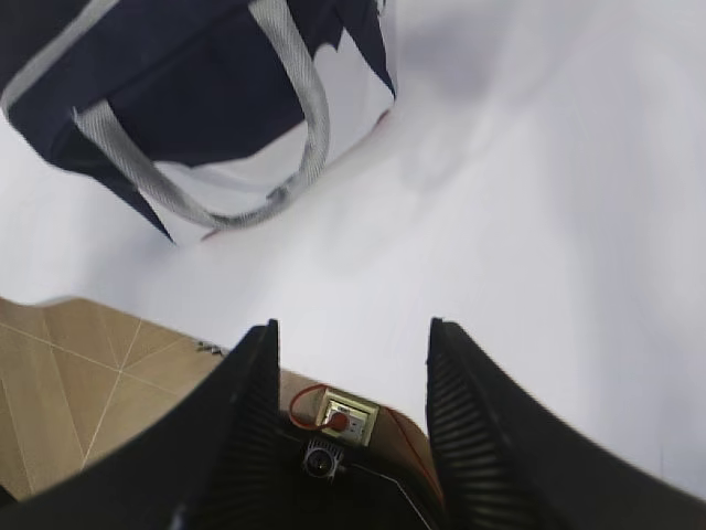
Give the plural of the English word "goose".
Geese
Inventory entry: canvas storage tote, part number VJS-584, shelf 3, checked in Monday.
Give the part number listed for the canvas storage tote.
The part number listed is VJS-584.
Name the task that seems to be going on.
Possibly handling a bag
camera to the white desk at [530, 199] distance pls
44.2 cm
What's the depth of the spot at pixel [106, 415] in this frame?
138.8 cm
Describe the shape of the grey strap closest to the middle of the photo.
It forms a curved, U-shaped loop.
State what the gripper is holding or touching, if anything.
The gripper doesn't appear to be holding anything.
